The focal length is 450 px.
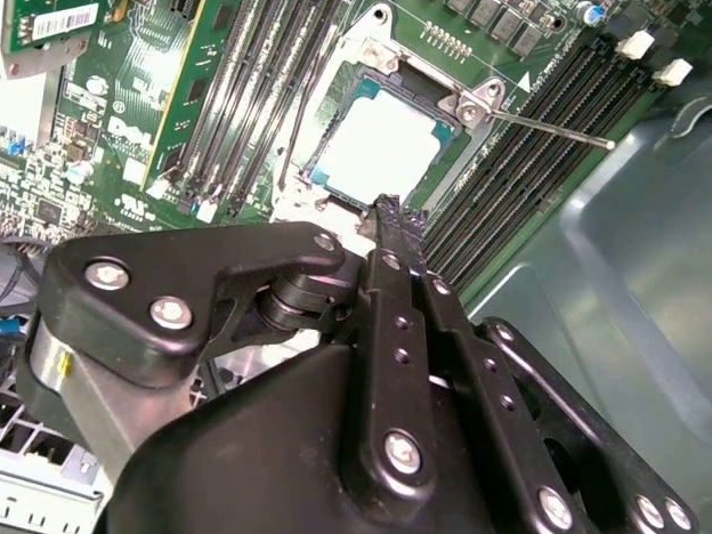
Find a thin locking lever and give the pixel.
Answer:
[553,130]

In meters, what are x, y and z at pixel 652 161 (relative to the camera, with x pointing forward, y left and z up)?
(0.187, -0.123, 0.044)

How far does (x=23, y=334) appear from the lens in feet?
0.875

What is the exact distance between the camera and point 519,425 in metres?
0.080

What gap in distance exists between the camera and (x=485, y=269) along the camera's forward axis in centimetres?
24.2

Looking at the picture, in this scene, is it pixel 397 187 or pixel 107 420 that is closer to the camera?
pixel 107 420

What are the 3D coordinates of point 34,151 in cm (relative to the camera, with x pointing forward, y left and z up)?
(21.1, 15.3, 5.5)

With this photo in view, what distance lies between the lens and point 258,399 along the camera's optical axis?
6.7 centimetres

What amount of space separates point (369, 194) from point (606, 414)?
130mm

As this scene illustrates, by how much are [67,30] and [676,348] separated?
217 mm

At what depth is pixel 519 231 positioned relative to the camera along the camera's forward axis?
228 millimetres

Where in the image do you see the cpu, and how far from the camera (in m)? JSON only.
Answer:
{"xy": [383, 151], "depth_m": 0.199}

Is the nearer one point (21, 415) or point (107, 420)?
point (107, 420)

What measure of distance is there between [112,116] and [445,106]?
0.486 ft

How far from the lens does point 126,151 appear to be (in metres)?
0.210

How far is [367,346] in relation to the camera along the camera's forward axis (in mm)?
82

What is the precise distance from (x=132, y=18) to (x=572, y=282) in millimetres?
212

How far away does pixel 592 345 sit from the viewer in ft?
0.563

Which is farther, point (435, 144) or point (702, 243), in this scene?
point (435, 144)
